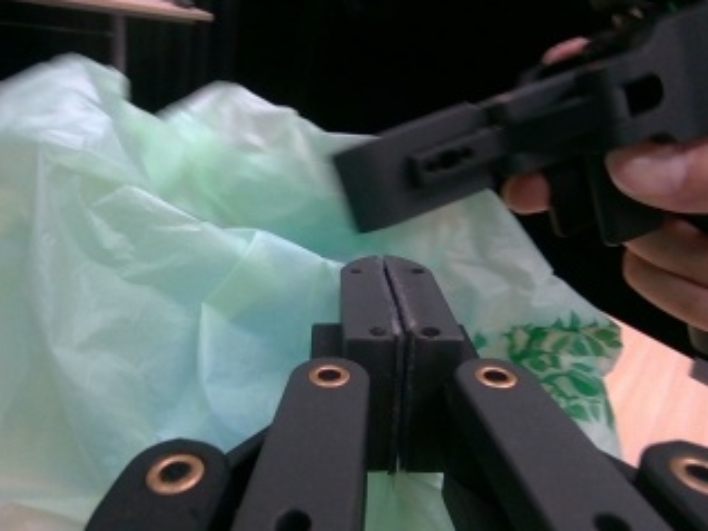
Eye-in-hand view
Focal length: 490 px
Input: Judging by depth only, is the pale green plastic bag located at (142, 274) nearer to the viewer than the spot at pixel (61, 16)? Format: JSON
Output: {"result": true}
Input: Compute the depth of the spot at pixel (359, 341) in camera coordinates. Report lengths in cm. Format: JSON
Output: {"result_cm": 8.0}
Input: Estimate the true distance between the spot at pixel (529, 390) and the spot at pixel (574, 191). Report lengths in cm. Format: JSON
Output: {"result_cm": 10.3}
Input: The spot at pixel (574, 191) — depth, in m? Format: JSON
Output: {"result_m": 0.153}
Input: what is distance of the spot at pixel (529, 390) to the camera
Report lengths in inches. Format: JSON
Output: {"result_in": 2.7}
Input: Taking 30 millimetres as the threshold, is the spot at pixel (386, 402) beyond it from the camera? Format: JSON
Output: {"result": true}
